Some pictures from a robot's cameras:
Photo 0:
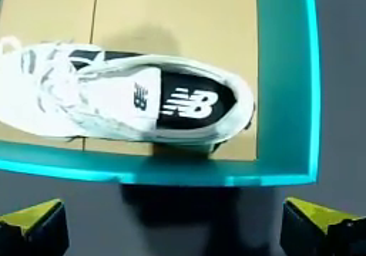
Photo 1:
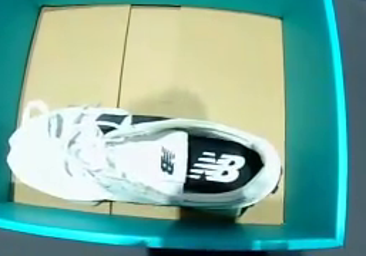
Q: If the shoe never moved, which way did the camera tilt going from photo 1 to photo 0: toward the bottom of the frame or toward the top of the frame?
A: toward the bottom of the frame
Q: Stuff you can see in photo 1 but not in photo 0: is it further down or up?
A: up
